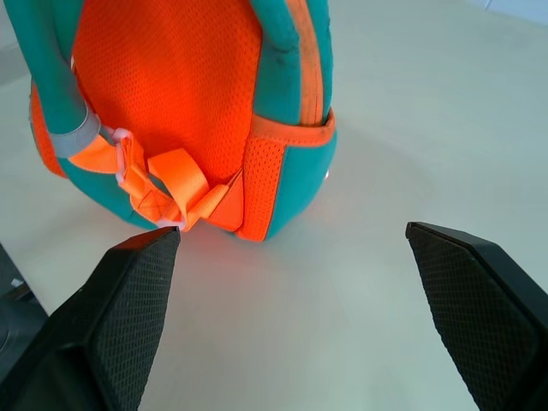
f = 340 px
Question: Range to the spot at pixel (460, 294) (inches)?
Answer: 3.0 inches

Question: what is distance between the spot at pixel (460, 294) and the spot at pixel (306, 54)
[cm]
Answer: 10.4 centimeters

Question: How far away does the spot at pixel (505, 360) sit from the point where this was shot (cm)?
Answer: 6.3 centimeters

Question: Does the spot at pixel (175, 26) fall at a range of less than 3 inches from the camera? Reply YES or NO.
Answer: NO

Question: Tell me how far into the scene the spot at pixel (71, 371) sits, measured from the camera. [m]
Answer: 0.056 meters

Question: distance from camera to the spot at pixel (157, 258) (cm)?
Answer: 8.5 centimeters

